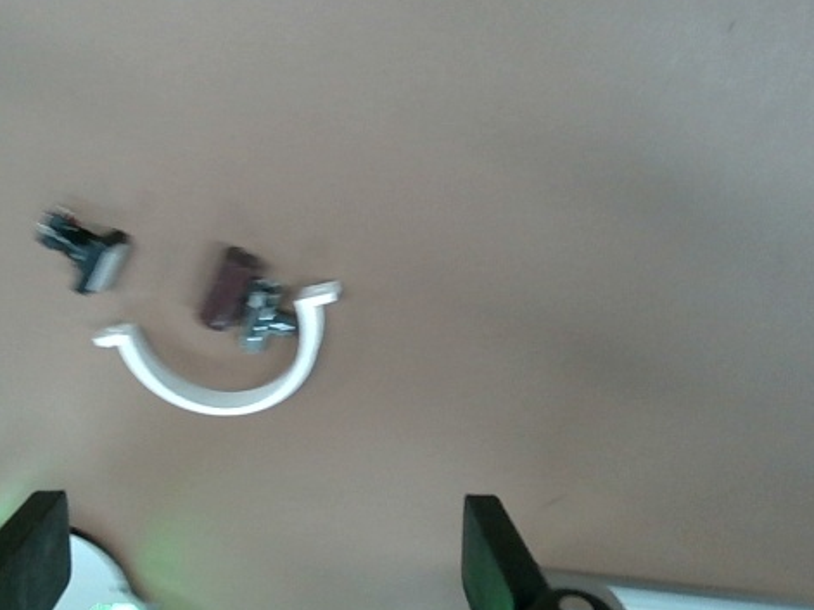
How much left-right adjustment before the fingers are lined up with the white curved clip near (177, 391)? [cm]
left: 9.8
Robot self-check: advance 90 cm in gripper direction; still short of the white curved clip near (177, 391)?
nope
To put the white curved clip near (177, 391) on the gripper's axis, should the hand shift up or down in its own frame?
down
